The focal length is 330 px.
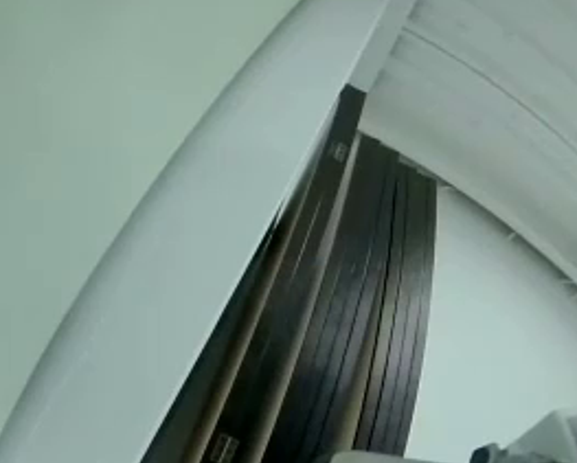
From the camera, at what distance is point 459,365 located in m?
1.721

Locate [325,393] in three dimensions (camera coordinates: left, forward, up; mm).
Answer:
(-90, 652, -336)

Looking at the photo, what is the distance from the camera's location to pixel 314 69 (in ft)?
2.641

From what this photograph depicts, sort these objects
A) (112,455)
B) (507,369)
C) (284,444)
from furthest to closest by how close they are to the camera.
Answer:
(507,369)
(284,444)
(112,455)

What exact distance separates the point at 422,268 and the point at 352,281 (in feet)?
0.688

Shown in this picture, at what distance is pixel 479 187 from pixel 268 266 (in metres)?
2.064

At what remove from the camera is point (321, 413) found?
2.069 ft

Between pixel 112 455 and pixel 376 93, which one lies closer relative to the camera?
pixel 112 455

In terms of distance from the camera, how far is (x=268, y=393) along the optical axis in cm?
53.8

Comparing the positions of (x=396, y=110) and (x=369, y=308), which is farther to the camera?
(x=396, y=110)

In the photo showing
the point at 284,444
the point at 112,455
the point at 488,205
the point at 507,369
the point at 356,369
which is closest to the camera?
the point at 112,455

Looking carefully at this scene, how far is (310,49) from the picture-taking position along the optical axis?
834mm

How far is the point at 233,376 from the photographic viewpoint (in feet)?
1.731

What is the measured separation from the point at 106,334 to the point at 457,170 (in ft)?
7.588

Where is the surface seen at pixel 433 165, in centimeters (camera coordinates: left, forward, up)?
(-93.1, 218.1, 43.7)

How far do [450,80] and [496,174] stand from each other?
68.8 cm

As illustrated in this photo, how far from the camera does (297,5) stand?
2.990 feet

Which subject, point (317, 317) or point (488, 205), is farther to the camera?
point (488, 205)

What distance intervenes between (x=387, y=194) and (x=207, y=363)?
2.121 ft

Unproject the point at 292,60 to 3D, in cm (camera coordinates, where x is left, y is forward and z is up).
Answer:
(-2.3, 79.9, 41.3)

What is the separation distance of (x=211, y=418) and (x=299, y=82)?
73.1 cm

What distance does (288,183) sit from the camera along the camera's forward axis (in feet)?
2.119

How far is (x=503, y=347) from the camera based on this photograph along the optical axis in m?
1.859
